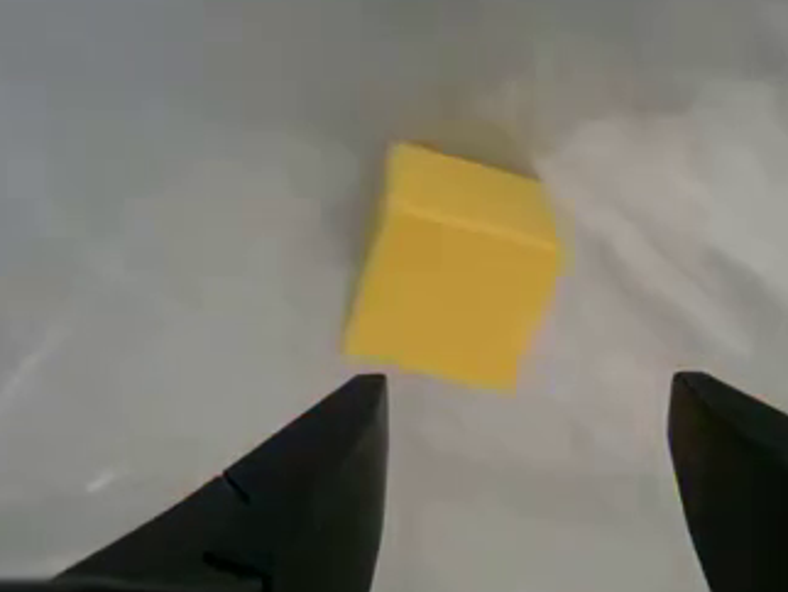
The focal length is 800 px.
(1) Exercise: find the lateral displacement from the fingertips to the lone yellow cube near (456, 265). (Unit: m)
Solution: Left 0.013 m
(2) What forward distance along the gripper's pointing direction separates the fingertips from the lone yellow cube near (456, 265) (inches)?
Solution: 0.7 in
